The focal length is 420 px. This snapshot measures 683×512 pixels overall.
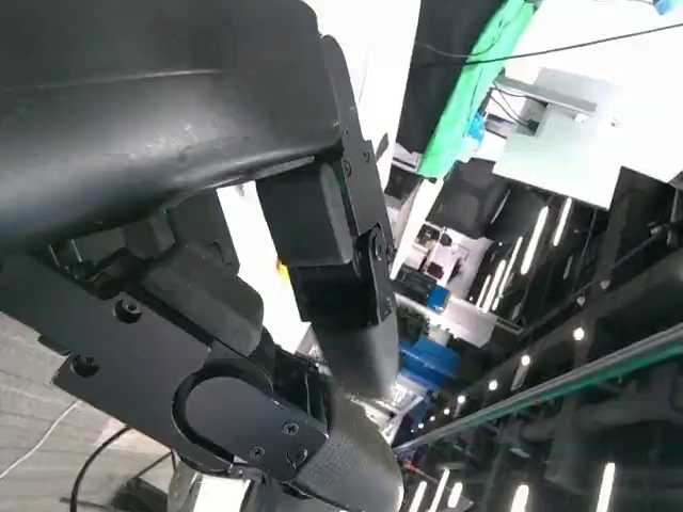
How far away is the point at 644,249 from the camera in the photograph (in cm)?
448.3

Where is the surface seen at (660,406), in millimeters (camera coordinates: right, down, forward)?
(2271, 1090, 3014)

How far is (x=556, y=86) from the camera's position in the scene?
1.48m

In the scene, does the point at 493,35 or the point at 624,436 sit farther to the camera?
the point at 624,436

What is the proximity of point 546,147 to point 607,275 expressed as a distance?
406.0cm

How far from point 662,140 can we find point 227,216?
247.7 cm

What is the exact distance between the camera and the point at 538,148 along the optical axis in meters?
1.36

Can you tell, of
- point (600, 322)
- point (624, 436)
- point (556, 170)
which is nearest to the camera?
point (556, 170)

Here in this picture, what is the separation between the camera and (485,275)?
619.4 centimetres

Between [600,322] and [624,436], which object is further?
[600,322]

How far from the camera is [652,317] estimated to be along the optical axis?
394.7cm

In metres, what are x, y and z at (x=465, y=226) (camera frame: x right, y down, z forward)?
(0.681, -0.179, 2.419)

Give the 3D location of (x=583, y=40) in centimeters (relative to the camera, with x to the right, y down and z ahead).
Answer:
(106.2, -98.4, 186.8)

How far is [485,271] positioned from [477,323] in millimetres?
778

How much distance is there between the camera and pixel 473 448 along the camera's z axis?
18.758 feet

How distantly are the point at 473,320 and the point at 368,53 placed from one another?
6.06 metres

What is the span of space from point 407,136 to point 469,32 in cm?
29.3

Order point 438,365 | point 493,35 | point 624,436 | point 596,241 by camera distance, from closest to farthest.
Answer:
point 493,35 → point 624,436 → point 596,241 → point 438,365

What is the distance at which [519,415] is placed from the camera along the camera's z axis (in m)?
4.88

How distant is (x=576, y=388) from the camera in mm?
4025

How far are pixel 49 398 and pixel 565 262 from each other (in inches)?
230.95

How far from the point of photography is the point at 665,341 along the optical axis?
124.02 inches
